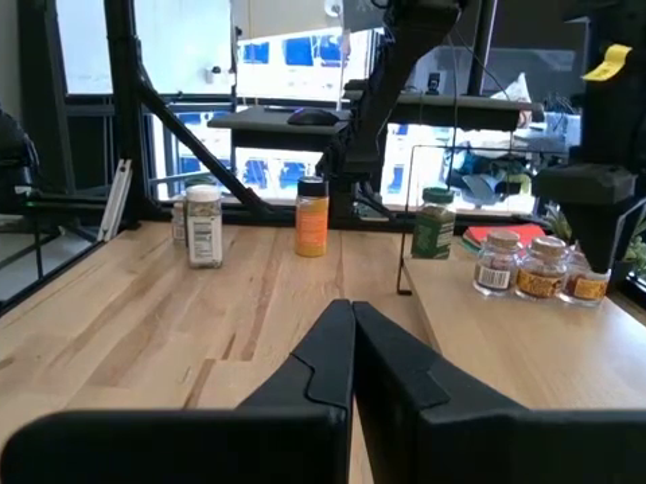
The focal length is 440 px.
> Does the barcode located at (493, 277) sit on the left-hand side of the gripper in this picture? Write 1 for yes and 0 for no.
0
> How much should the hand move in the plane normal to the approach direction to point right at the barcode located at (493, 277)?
right 16.9 cm; down 12.8 cm
